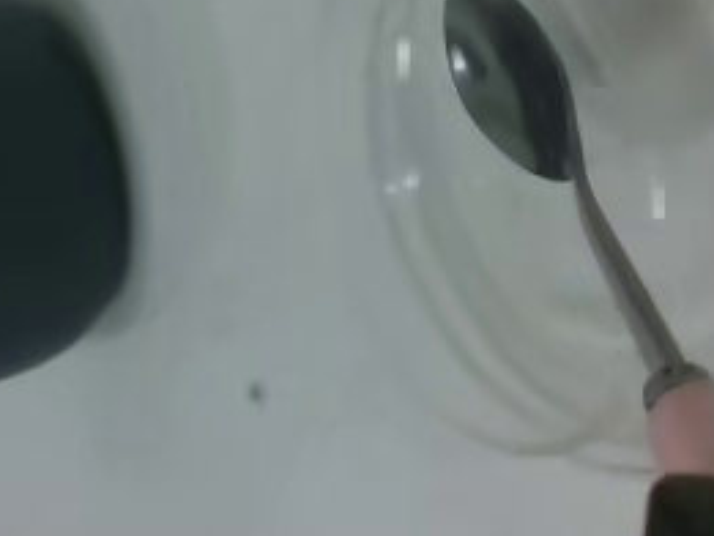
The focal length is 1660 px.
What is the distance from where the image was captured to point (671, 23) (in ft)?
0.716

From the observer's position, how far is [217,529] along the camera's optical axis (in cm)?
37.2

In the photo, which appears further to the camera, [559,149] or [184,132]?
[184,132]

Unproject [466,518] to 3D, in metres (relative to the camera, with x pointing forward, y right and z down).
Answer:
(0.288, 0.018, 0.042)

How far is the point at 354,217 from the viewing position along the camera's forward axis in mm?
293

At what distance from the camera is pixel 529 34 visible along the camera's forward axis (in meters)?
0.238

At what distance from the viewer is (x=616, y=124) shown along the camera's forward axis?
232mm

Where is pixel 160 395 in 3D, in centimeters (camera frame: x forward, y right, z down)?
(37.9, -4.5, 2.9)

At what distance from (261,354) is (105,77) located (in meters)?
0.074

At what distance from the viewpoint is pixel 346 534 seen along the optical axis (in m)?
0.324

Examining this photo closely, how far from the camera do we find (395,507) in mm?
307

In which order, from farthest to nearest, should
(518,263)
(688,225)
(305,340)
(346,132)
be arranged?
(305,340) > (346,132) > (518,263) > (688,225)

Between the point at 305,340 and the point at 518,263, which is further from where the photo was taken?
the point at 305,340

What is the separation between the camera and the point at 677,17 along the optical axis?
218 mm

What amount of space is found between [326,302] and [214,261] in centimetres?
4.1

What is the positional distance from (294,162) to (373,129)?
0.029 meters

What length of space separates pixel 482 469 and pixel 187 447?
111mm

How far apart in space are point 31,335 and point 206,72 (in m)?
0.079

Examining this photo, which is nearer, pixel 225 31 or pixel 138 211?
pixel 225 31

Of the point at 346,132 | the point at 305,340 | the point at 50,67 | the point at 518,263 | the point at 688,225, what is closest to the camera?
the point at 688,225

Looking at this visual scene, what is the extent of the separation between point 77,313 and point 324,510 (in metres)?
0.077

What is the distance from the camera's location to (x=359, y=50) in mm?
277

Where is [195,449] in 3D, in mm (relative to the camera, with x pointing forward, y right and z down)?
(371, -36, 40)
